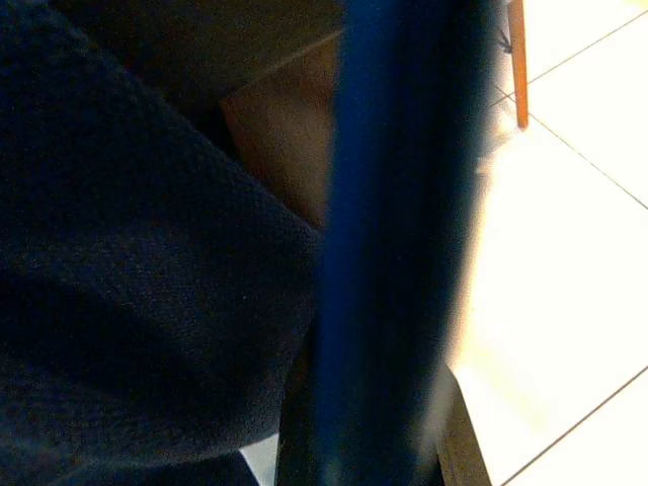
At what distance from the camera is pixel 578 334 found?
707 mm

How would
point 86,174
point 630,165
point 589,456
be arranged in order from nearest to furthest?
point 86,174
point 589,456
point 630,165

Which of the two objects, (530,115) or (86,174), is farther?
(530,115)

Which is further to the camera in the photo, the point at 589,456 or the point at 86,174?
the point at 589,456

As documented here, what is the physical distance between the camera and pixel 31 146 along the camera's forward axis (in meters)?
0.056

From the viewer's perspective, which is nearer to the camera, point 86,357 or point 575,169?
point 86,357

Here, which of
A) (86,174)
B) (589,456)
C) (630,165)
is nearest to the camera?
(86,174)

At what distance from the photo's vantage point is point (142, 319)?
0.071 meters

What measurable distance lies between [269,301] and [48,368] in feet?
0.129

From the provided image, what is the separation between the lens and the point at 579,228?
800 millimetres

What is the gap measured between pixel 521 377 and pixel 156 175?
2.471ft

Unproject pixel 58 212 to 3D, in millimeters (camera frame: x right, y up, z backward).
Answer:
(-39, 4, -61)

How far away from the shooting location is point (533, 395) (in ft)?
2.190

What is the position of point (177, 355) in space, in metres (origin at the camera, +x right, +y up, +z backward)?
(-0.027, -0.022, -0.074)

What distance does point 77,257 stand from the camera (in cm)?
6.4

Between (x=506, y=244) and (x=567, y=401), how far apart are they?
11.30 inches

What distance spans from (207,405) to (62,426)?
0.023 m

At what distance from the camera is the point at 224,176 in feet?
0.226

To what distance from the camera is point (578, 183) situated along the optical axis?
0.851 meters

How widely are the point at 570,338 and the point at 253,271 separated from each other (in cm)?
78.3

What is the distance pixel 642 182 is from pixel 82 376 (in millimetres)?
1055

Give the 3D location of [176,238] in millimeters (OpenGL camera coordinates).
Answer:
(-25, 0, -69)

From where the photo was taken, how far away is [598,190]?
84.0cm
